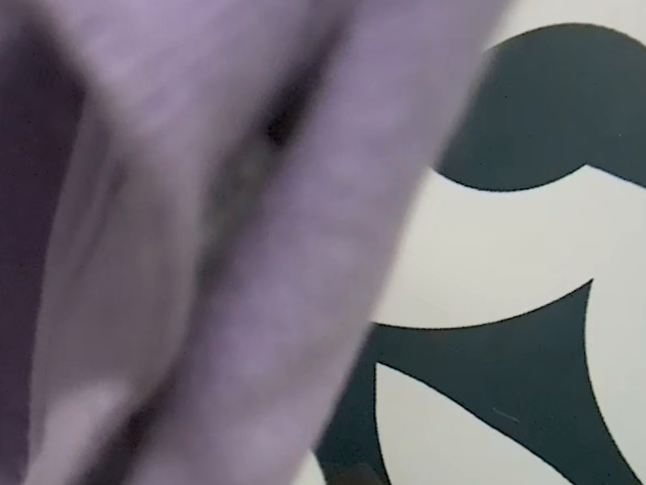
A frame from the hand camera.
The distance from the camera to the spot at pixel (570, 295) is 37.1 centimeters.
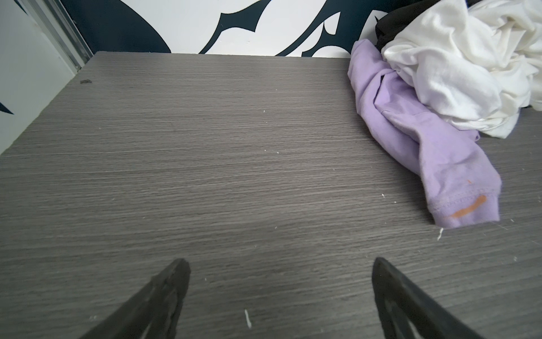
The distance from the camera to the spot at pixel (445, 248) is 16.9 centimeters.
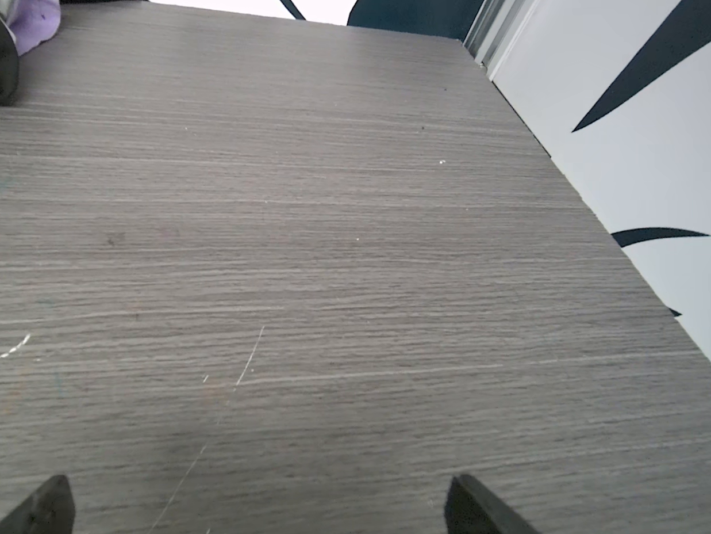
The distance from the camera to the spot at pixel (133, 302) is 15.1 centimeters.
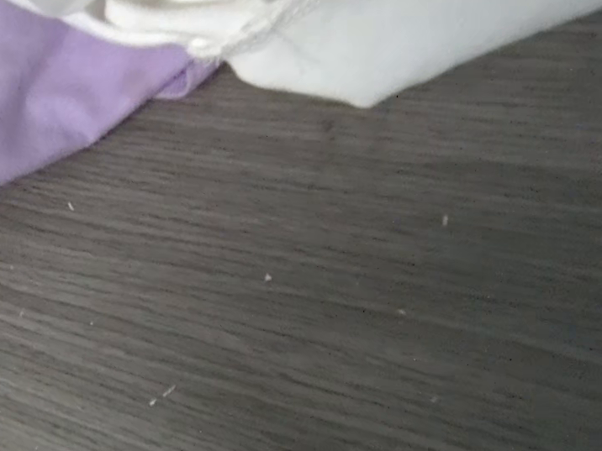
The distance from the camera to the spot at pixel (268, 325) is 15.3 centimeters.
